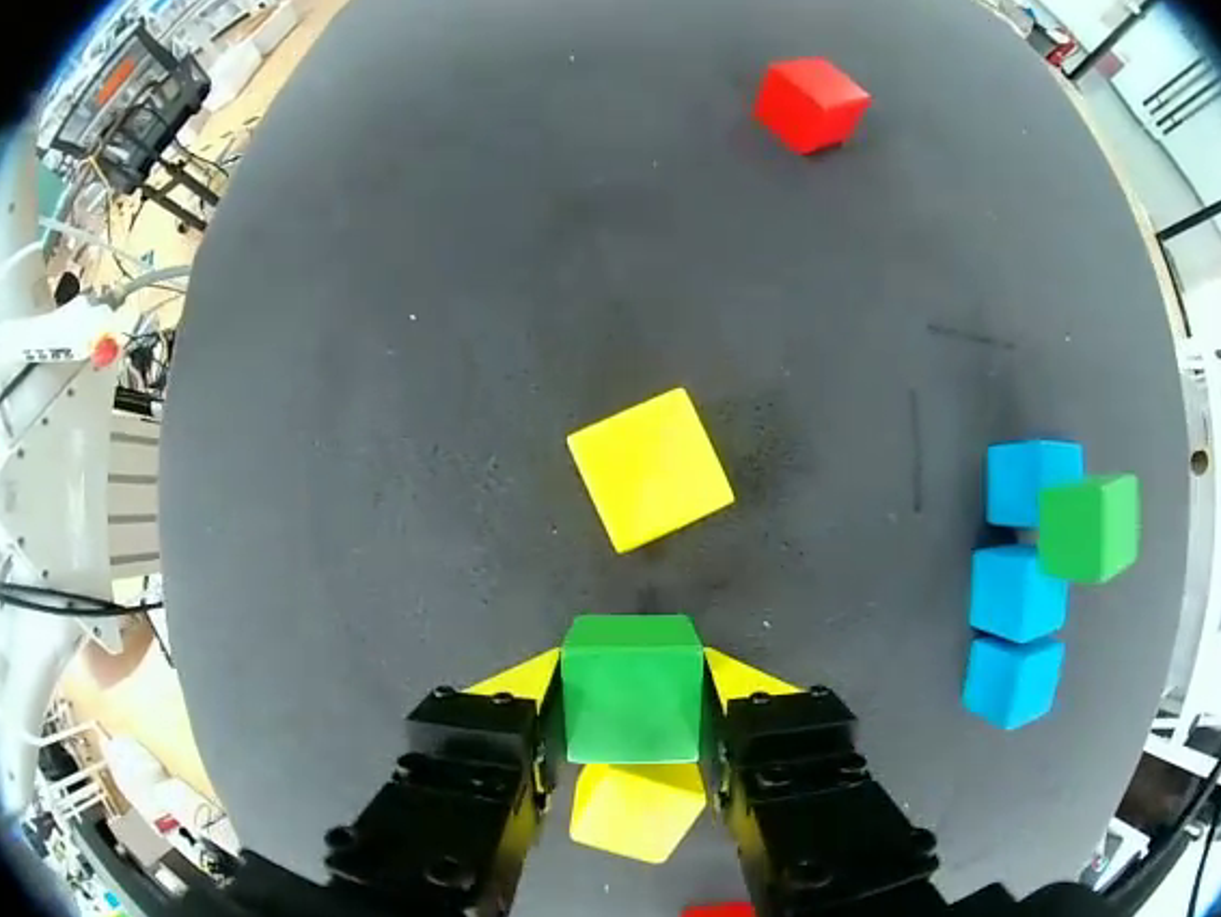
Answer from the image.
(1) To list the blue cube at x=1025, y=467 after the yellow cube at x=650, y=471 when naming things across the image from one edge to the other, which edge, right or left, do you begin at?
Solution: left
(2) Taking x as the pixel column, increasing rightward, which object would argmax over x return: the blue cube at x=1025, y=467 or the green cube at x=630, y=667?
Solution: the blue cube
